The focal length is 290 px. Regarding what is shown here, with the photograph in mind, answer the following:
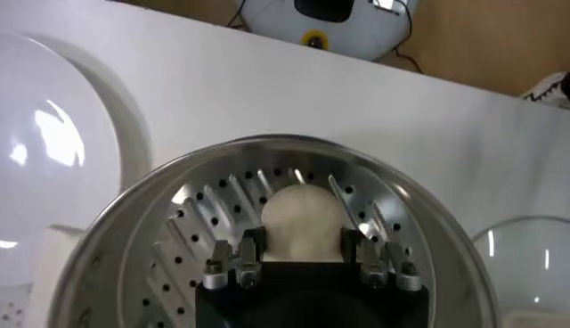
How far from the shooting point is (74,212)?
0.381 metres

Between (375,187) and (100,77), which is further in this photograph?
(100,77)

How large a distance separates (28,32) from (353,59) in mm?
419

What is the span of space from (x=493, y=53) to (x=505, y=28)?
10.0 centimetres

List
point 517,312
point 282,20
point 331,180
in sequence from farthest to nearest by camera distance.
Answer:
point 282,20 → point 517,312 → point 331,180

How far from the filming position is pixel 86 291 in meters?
0.202

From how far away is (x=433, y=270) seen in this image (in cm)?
25.6

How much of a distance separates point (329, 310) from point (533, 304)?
1.530 ft

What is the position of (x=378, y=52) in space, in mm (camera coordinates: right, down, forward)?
(289, -364, 936)

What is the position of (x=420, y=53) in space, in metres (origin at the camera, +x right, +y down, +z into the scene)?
(0.506, -0.428, 1.107)

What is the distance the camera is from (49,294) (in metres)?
0.199

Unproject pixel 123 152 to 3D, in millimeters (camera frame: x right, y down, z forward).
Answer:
(-220, -16, 387)

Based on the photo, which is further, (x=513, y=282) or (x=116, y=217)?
(x=513, y=282)

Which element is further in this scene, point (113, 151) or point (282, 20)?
point (282, 20)

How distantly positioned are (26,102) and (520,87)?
147.4 centimetres

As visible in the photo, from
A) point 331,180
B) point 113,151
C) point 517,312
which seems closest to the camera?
point 331,180

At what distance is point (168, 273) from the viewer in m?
0.259

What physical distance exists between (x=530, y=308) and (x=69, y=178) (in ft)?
2.143

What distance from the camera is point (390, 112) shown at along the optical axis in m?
0.395

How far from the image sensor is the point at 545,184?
1.336ft

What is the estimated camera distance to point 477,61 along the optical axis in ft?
3.660

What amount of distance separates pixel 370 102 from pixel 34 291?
38.6cm

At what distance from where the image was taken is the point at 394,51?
43.32 inches
